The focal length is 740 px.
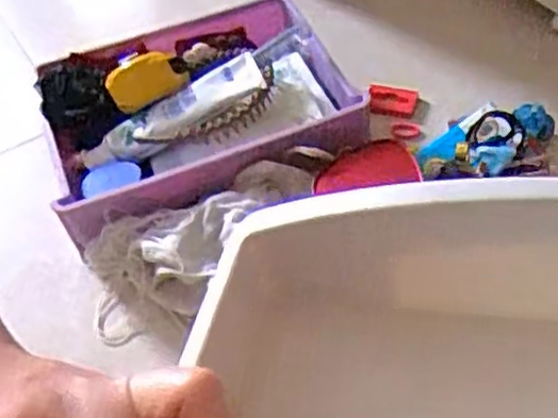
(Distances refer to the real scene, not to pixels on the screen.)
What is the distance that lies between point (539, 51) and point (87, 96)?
47.6 cm

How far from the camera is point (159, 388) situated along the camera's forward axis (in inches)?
9.26

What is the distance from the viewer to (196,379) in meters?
0.234

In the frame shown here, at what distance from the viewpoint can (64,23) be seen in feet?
6.268

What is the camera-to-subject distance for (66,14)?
1.900 m

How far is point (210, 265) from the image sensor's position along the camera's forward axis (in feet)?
1.881

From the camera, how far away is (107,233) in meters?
0.614

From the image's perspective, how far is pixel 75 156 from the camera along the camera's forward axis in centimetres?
66.3

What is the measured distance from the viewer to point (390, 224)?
10.11 inches

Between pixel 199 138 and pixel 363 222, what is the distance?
0.397 meters

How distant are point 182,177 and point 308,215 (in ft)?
1.223

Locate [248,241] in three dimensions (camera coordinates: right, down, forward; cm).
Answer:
(-1.0, 1.2, 28.3)

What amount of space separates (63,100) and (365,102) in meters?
0.260

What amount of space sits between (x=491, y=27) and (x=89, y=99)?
444mm

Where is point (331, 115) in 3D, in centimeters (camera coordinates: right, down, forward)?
(4.6, -8.1, 64.0)

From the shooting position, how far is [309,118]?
63.4cm

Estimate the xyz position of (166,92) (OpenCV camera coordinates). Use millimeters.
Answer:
(-94, -101, 660)
